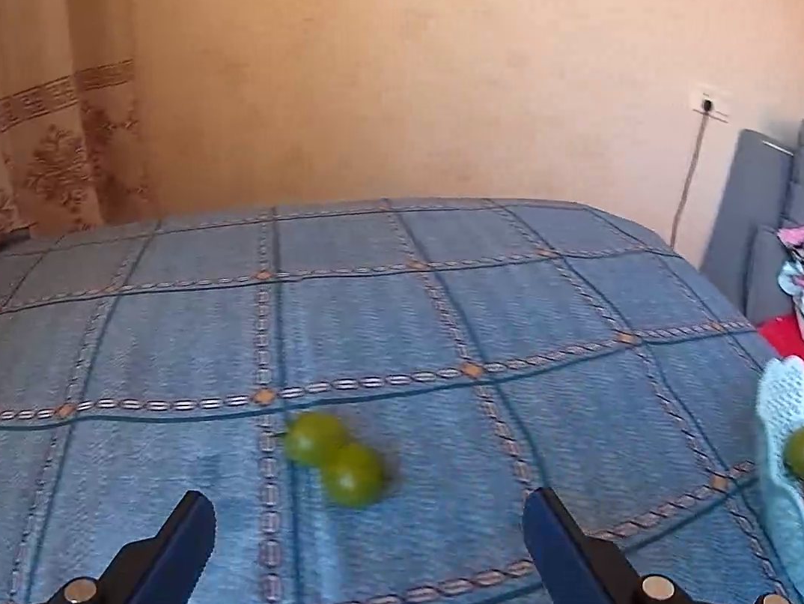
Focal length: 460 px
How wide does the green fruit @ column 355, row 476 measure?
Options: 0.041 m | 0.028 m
0.028 m
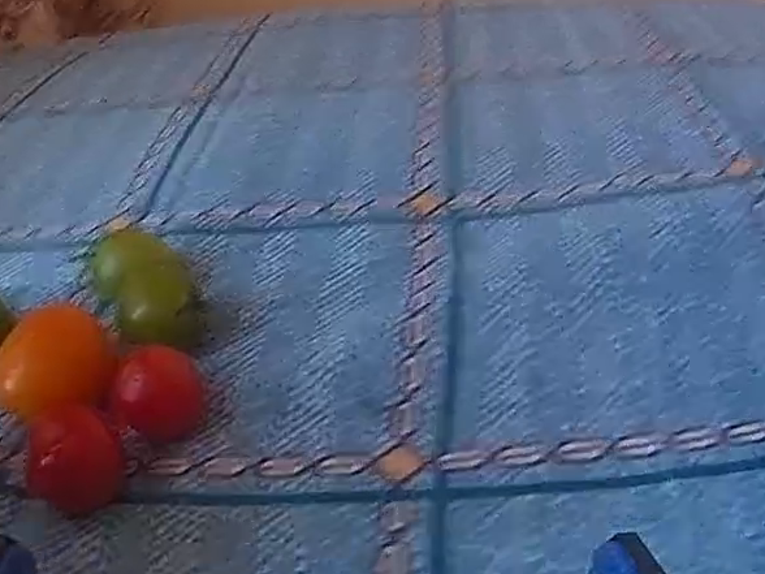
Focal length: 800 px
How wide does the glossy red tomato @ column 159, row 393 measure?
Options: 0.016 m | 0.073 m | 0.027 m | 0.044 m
0.027 m
